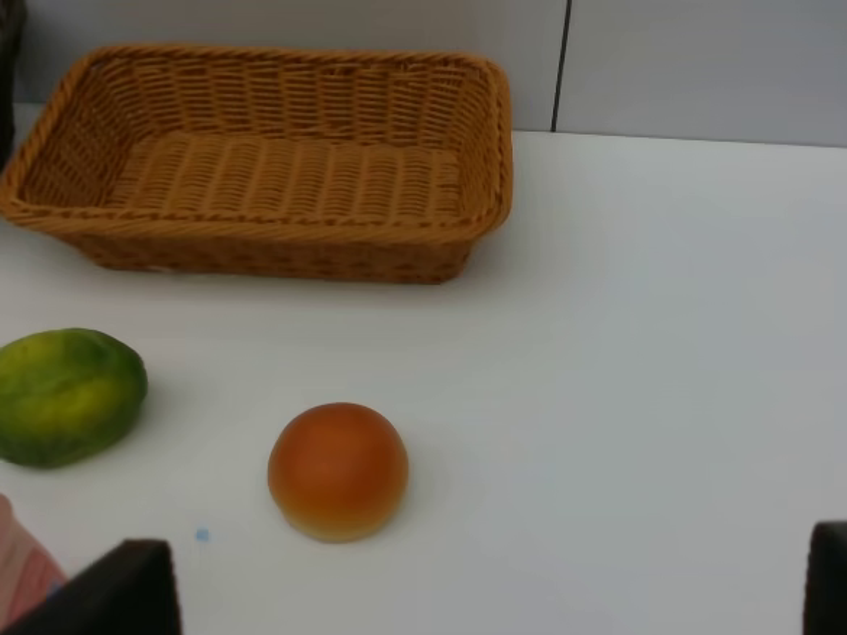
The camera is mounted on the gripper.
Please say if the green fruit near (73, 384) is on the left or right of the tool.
Going by the photo, left.
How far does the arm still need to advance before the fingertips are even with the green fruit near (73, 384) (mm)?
Around 278 mm forward.
